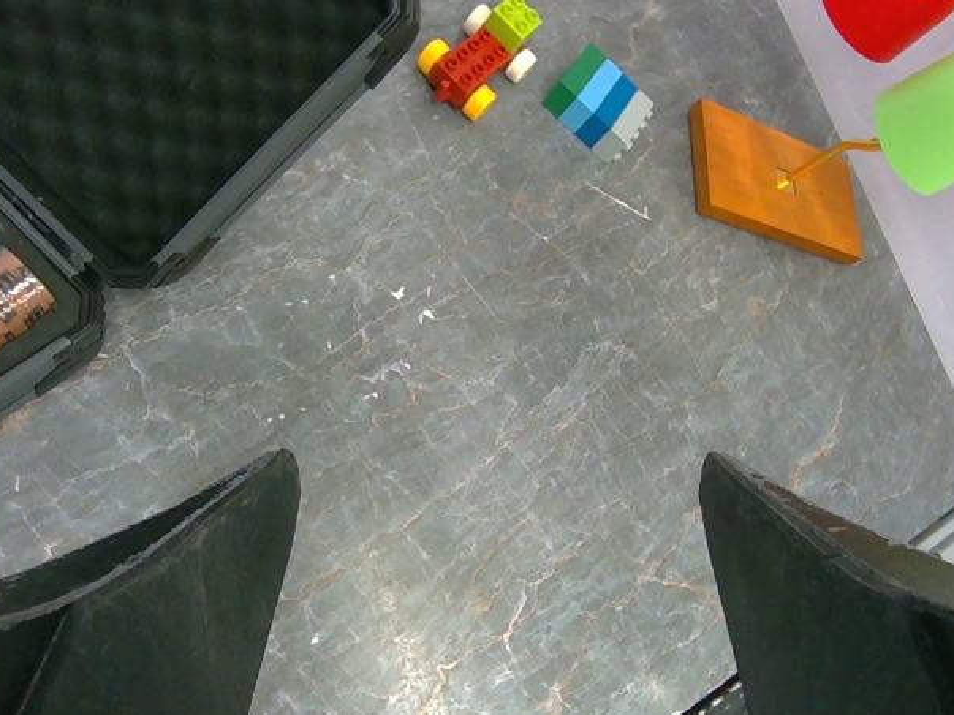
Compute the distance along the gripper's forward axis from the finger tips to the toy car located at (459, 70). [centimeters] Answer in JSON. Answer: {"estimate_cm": 43.0}
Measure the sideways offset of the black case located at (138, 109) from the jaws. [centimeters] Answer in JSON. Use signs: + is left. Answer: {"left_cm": 18.4}
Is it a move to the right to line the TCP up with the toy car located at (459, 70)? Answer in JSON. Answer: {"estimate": false}
